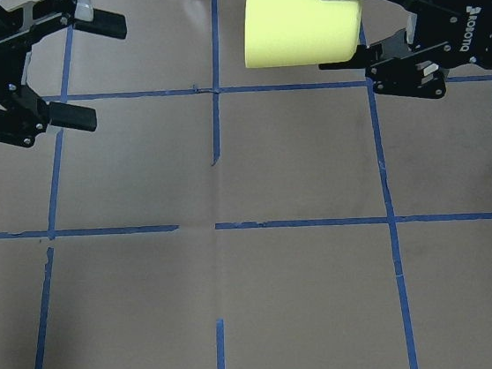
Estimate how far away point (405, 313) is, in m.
0.820
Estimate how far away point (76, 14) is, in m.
0.417
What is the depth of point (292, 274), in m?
0.848
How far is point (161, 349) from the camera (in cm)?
81.2
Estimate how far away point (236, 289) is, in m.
0.841
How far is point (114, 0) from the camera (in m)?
1.078
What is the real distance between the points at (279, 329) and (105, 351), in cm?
23.4
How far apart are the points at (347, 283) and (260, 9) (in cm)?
47.2
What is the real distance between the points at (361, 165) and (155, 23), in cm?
42.6
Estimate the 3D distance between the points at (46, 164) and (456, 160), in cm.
61.3
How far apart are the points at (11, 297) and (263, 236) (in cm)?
36.3
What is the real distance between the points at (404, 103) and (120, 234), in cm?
47.8
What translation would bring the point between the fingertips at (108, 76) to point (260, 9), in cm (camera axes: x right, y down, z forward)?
11.5, -4.5, -1.8
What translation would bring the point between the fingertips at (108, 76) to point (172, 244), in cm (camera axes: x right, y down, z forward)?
2.8, 13.3, 40.2
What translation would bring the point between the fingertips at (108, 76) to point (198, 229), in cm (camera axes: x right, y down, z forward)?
6.6, 11.2, 41.4
